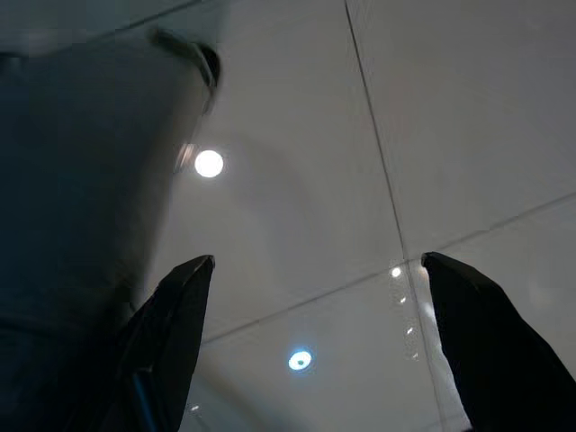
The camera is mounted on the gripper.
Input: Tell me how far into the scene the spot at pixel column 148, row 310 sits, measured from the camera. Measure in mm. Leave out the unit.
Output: 78
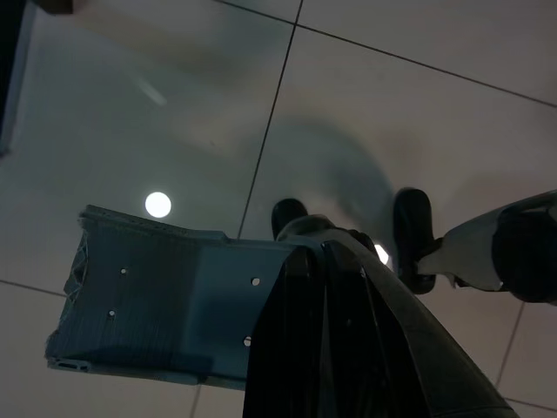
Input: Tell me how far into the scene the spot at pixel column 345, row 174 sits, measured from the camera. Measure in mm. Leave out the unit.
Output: 661
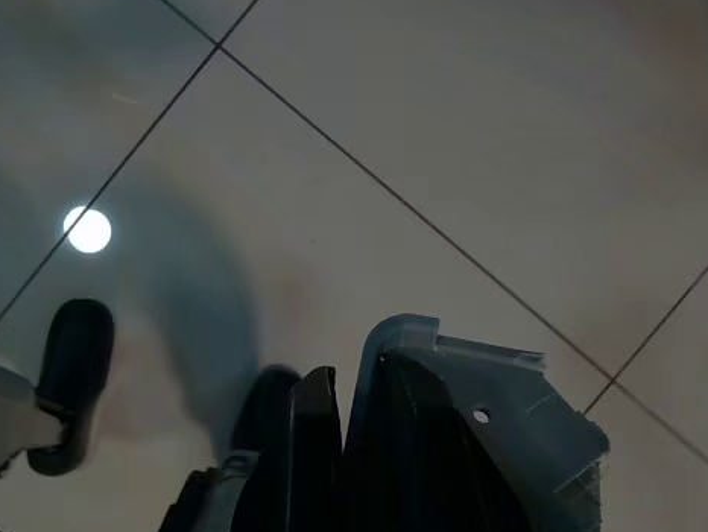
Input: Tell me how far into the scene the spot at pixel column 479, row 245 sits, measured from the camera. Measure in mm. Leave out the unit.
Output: 708
